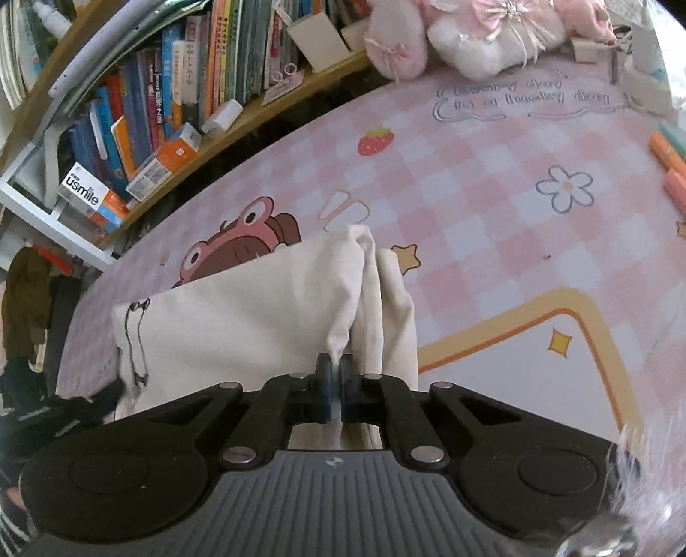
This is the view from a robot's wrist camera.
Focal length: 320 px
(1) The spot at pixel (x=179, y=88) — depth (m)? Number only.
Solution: 0.375
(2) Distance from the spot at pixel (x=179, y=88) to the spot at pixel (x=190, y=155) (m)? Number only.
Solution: 0.112
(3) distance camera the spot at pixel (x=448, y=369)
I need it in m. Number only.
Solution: 0.158
